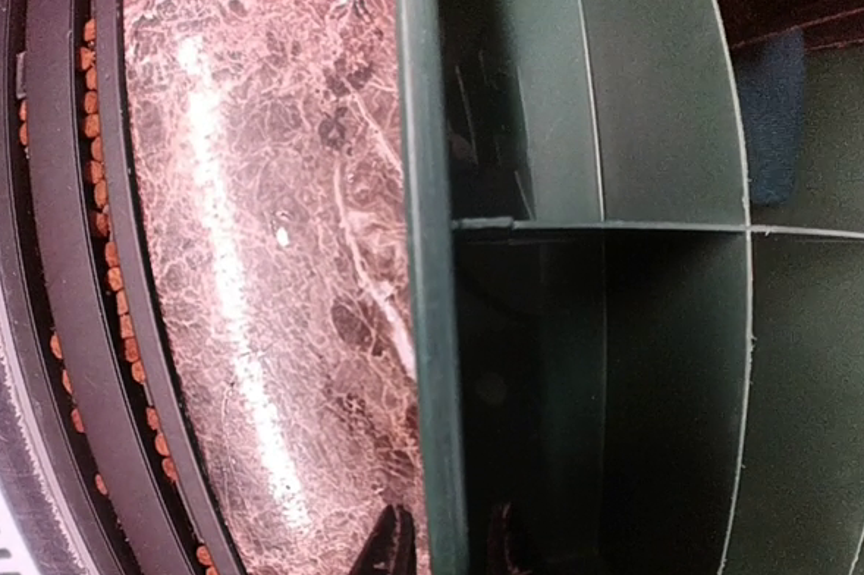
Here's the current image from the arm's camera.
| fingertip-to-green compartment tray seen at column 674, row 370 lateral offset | 51 mm to the right |
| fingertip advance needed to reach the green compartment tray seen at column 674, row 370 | 38 mm |
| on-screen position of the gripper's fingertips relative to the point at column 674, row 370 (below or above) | below |
